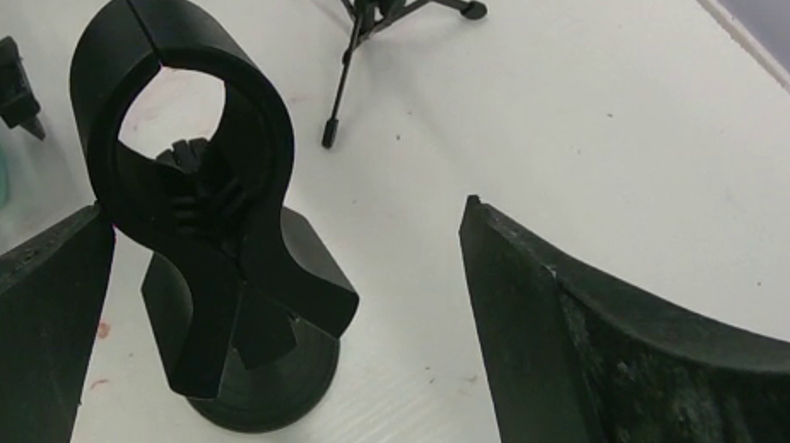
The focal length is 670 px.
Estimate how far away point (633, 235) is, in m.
0.475
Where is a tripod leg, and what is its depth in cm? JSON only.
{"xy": [356, 33], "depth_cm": 49.6}
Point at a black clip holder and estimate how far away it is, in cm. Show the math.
Position in the image: (231, 223)
Endpoints: (132, 237), (290, 177)
Apparent size = √((290 − 132)² + (237 − 177)²) = 169 px
True size ≈ 3.7 cm
Depth = focal length × true size / apparent size = 670 × 3.7 / 169 = 14.7 cm
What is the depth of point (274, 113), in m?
0.144
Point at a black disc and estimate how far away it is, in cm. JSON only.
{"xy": [262, 401], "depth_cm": 41.8}
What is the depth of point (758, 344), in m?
0.074
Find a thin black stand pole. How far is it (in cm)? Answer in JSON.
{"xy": [380, 4], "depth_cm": 48.5}
